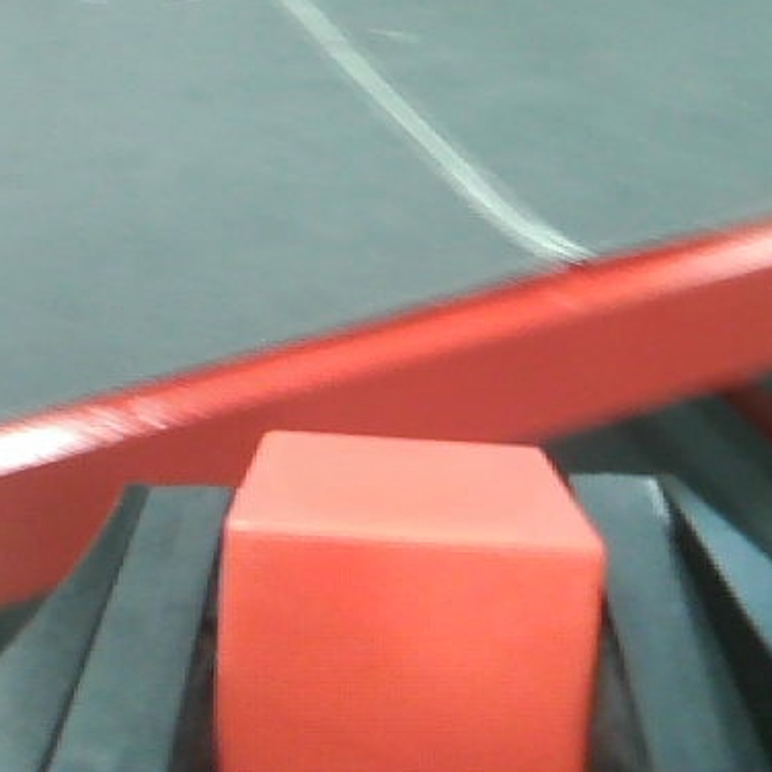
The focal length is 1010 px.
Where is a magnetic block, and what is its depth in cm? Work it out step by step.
Pixel: (407, 614)
Edge pixels: (220, 614), (599, 627)
Apparent span = sqrt((599 - 220)**2 + (627 - 614)**2) = 379 px
True span ~ 3.2 cm
Depth = focal length * true span / apparent span = 1010 * 3.2 / 379 = 8.5 cm
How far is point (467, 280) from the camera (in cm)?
61.0
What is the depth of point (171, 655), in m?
0.081
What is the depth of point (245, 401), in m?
0.502
